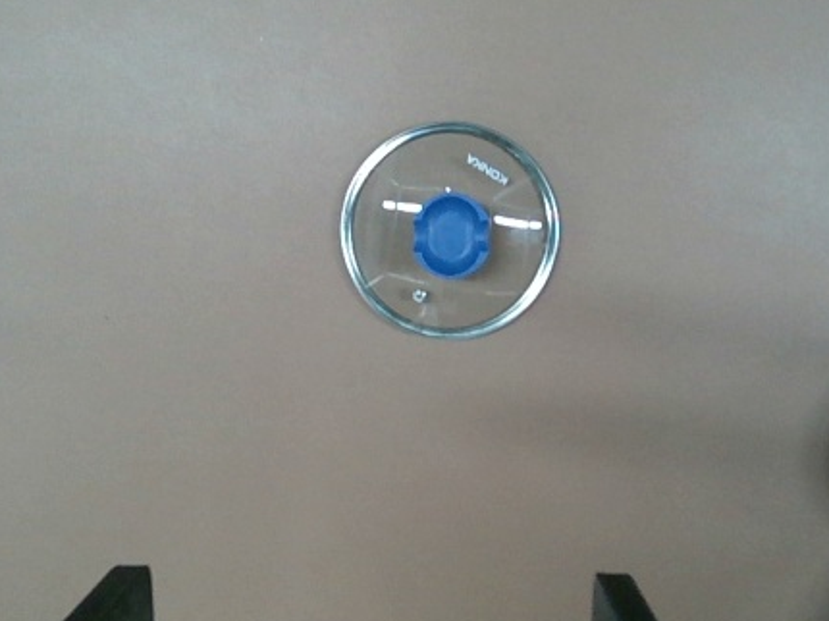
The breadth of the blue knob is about 5.4 centimeters.
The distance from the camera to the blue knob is 54.7 centimeters.
